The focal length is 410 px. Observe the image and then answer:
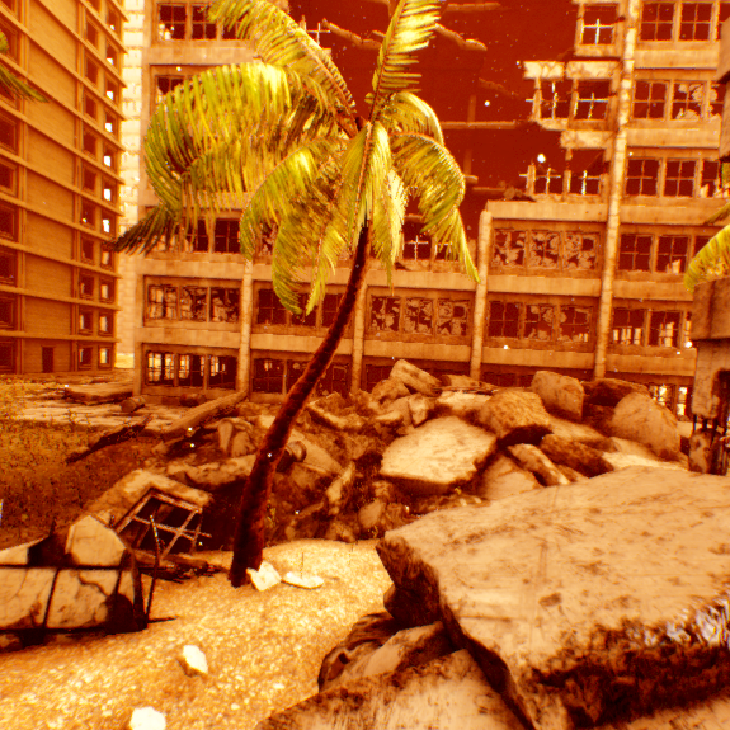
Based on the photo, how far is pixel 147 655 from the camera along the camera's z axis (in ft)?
12.2

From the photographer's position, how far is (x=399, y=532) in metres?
3.99

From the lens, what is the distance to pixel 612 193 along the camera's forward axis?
649 inches

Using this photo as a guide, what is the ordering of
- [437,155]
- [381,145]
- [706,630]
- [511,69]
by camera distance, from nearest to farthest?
[706,630] < [381,145] < [437,155] < [511,69]

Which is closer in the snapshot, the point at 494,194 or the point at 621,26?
the point at 621,26

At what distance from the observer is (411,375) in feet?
51.8

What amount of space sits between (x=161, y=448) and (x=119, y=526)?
621 centimetres

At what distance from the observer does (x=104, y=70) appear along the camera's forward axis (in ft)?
123

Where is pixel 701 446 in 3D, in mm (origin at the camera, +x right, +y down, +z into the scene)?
(3940, 960, 4690)

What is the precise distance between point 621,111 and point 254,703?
21.5 meters

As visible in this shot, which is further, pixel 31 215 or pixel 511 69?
pixel 31 215

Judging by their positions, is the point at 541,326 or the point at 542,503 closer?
the point at 542,503

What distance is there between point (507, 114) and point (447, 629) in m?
29.7

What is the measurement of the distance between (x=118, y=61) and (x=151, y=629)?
5087 centimetres

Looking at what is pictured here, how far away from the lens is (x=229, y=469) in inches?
302

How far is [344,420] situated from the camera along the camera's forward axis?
12079 millimetres

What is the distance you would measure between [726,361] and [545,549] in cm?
323

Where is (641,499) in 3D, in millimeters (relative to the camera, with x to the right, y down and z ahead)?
(2381, 1164, 3434)

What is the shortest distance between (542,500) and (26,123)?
41.0 m

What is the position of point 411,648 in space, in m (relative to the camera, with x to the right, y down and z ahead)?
(0.34, 2.03, 2.84)

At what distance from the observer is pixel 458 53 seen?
819 inches

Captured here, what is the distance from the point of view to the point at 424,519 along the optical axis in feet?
13.5

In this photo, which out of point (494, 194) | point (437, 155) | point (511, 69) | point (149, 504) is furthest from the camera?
point (511, 69)
